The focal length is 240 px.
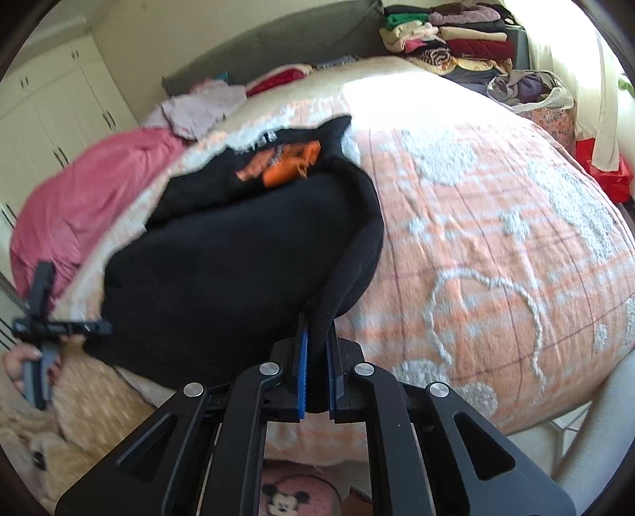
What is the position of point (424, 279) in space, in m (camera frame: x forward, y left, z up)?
(0.157, -0.075, -0.013)

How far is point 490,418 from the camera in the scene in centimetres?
9.4

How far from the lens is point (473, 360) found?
4.63 inches

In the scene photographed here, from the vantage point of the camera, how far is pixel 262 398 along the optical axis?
0.063 meters

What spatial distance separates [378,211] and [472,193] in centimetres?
10.4

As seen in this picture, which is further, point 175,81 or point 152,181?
point 175,81

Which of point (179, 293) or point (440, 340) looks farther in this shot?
point (179, 293)

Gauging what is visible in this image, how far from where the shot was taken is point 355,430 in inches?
5.26

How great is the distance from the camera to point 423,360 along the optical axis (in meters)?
0.129

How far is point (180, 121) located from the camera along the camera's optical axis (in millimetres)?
833

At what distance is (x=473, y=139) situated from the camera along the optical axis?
248 mm

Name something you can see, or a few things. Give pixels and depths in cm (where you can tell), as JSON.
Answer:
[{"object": "orange checked bedspread", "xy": [495, 237], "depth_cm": 15.7}, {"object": "pink blanket", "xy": [79, 206]}, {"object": "black sweater", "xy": [222, 270], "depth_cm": 21.5}]

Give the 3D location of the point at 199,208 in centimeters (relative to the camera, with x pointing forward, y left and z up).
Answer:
(32.3, 17.0, 7.6)

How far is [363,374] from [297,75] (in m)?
1.700

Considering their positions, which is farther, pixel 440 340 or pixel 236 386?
pixel 440 340

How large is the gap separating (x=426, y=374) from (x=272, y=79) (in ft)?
5.976

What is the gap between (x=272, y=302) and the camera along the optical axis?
0.179 m

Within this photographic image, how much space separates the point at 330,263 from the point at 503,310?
0.132 meters
